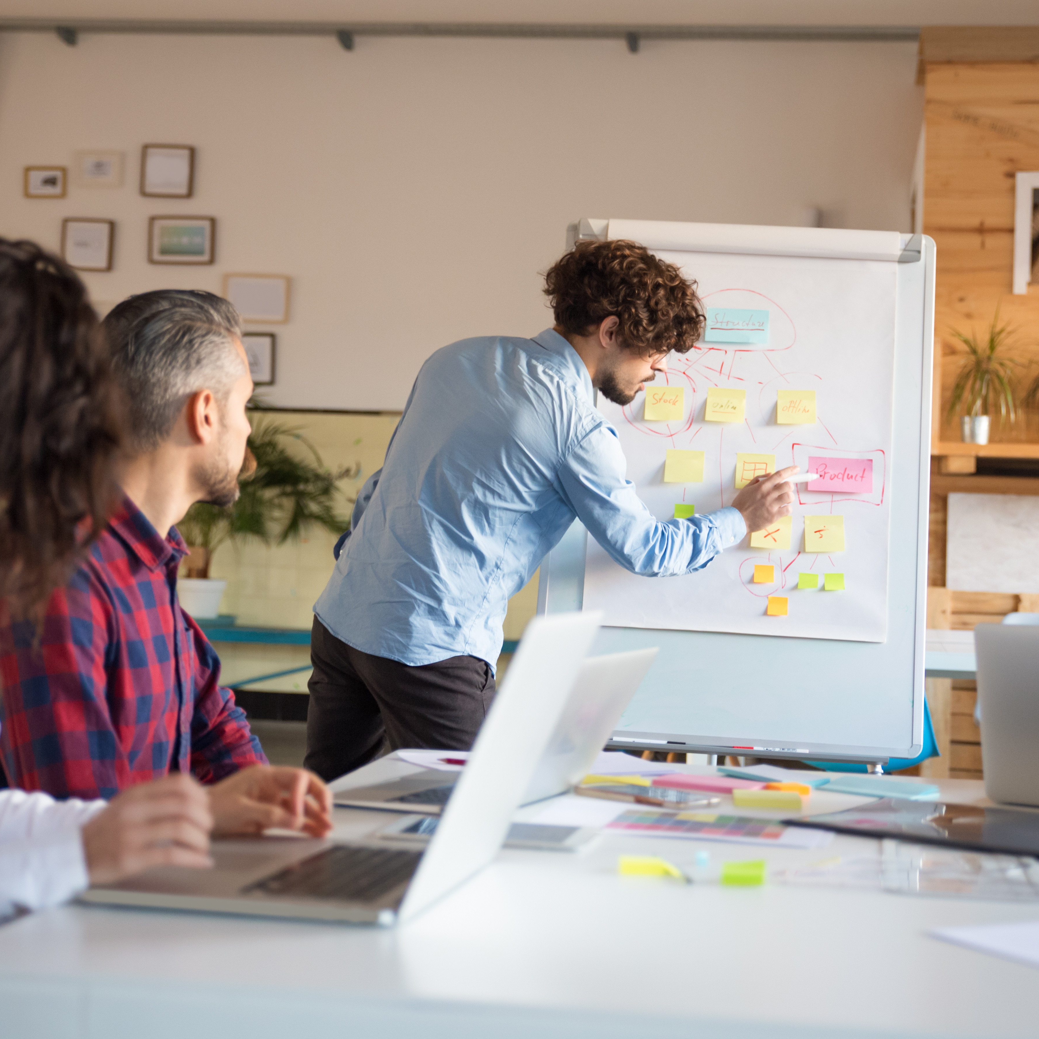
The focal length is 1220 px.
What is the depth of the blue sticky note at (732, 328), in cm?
243.6
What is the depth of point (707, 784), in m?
1.56
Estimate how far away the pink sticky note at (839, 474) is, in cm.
239.3
